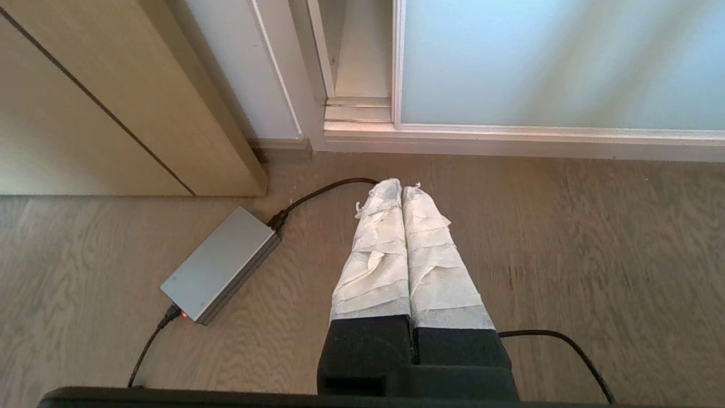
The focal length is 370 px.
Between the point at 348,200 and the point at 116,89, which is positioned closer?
the point at 116,89

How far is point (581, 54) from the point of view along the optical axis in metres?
0.588

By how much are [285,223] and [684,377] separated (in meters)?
0.773

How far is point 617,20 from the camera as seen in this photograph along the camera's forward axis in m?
0.531

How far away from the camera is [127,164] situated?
2.191 ft

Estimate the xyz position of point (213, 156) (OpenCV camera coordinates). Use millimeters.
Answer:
(-257, -89, 637)

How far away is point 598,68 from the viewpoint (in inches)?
24.04

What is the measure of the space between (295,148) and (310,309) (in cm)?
33.7

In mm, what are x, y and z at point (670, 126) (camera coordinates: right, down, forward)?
(619, -165, 737)

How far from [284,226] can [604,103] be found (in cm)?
66.6

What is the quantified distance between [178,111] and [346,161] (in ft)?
1.271

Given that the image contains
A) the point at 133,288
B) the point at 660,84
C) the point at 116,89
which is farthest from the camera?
the point at 133,288

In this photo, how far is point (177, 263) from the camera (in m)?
0.754

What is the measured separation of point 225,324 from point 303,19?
561 mm

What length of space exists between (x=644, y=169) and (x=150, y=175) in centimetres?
102.3

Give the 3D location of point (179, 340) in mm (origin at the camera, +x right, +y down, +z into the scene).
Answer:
(-341, 247, 688)

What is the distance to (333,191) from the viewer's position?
808mm

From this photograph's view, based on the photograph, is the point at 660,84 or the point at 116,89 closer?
the point at 116,89

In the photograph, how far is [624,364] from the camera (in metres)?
0.641

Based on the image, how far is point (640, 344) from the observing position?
0.654 metres

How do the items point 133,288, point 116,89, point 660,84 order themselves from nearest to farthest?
point 116,89 → point 660,84 → point 133,288

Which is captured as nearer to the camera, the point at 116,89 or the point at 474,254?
the point at 116,89

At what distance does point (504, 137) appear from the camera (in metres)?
0.781
